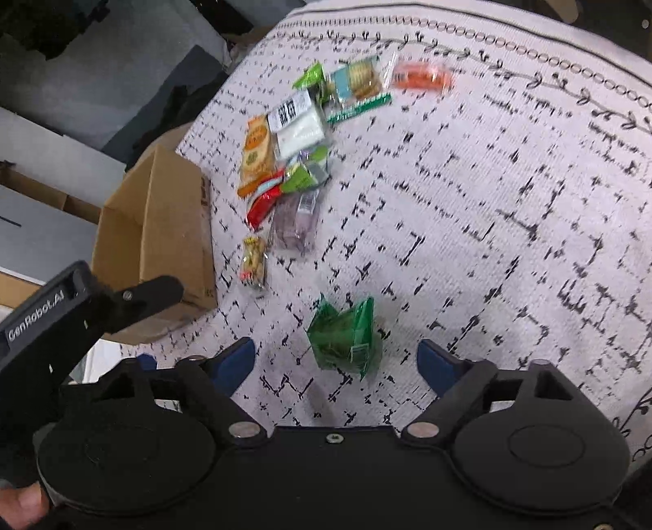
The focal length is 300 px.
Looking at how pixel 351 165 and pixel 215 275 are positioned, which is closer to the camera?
pixel 351 165

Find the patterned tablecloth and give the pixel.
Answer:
(509, 204)

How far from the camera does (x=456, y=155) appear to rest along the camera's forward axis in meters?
0.19

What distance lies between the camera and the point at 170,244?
261mm

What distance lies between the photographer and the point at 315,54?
315 mm

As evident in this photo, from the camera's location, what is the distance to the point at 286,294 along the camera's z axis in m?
0.24

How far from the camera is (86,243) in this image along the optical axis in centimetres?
104.1

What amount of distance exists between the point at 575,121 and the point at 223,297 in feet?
1.12

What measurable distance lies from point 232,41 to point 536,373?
2084 millimetres

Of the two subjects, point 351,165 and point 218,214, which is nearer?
point 351,165

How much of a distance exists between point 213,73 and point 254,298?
1.81 metres

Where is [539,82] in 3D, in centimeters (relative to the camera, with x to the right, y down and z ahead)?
(15.7, -14.2, 15.9)

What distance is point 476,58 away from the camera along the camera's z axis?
7.49 inches

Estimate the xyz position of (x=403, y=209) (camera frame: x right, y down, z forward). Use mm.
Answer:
(47, -39, 200)

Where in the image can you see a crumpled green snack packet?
(344, 336)

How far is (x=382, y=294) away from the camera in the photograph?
0.19 meters

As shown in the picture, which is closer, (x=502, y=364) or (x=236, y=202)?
(x=502, y=364)

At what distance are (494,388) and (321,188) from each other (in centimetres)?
20.1

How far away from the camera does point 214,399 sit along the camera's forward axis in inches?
2.60
